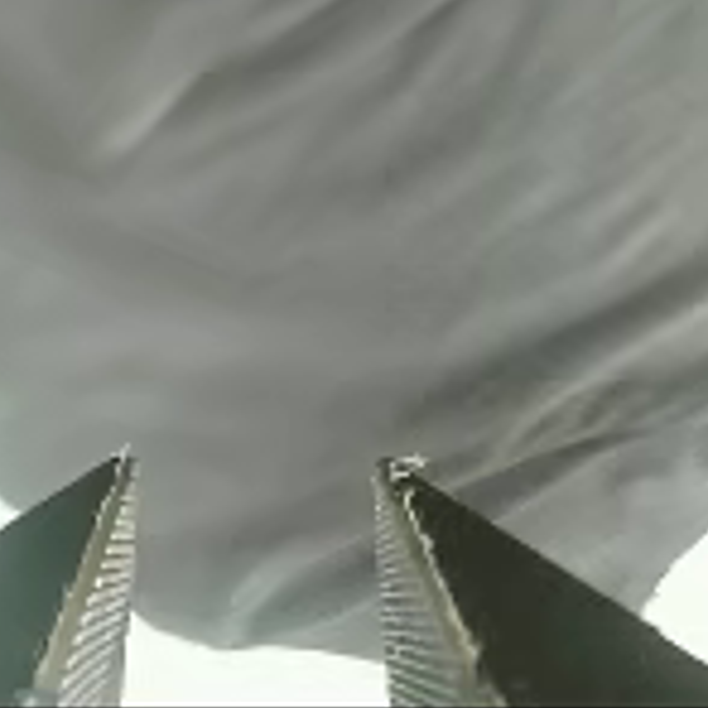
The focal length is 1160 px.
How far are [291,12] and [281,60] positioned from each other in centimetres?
1.1

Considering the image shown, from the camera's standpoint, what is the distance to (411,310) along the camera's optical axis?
1.032 feet

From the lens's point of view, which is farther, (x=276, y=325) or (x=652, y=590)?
(x=652, y=590)

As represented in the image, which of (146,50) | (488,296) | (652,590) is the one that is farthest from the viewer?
(652,590)

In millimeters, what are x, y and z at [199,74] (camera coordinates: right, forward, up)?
(-31, 233, 57)

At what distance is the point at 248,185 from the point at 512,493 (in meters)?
0.187

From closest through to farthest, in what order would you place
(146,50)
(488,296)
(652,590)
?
(146,50)
(488,296)
(652,590)

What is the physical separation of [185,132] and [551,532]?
0.822 ft

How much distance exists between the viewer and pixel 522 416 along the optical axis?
37.6 centimetres

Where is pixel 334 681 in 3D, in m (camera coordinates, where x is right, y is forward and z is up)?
(-0.007, 0.439, -0.123)

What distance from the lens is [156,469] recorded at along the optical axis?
0.310m

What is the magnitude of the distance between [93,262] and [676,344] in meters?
0.213

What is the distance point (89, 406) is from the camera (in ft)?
0.926

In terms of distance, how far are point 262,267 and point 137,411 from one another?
0.050m

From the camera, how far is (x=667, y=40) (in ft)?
0.961

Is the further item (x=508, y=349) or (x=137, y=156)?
(x=508, y=349)

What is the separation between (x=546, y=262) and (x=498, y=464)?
0.087 m

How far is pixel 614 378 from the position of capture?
0.385 m

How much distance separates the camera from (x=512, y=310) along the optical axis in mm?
335

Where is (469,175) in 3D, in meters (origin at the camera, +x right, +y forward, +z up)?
(0.029, 0.290, 0.045)

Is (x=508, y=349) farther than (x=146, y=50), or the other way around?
(x=508, y=349)

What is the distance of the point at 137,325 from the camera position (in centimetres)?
27.1

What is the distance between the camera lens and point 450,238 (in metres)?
0.303
